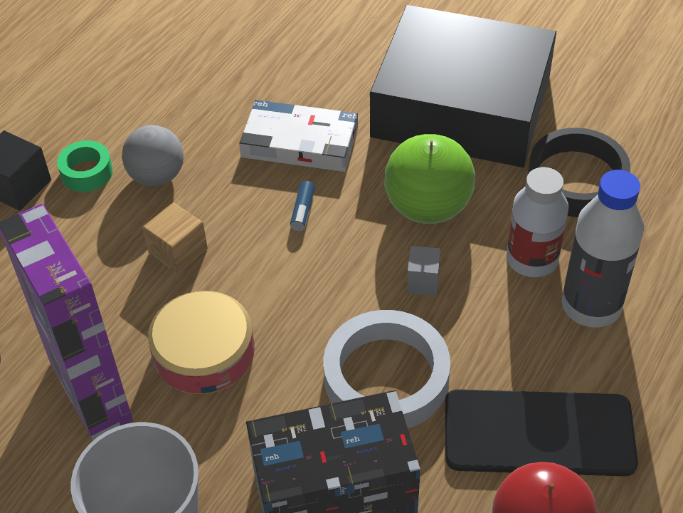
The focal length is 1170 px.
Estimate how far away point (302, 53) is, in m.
1.221
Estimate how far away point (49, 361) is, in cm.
98.3
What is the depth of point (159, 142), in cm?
106.7
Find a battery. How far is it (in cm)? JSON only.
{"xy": [302, 206], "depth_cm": 106.7}
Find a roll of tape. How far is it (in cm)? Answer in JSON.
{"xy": [394, 330], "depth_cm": 97.8}
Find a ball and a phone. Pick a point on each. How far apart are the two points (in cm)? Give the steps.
Ball: pixel (152, 155), depth ≈ 106.4 cm
Phone: pixel (539, 431), depth ≈ 92.0 cm
Gap across the image ≈ 39.8 cm
Depth gap = 106.4 − 92.0 = 14.4 cm
Straight-line distance = √(gap across the image² + depth gap²) = √(39.8² + 14.4²) = 42.3 cm
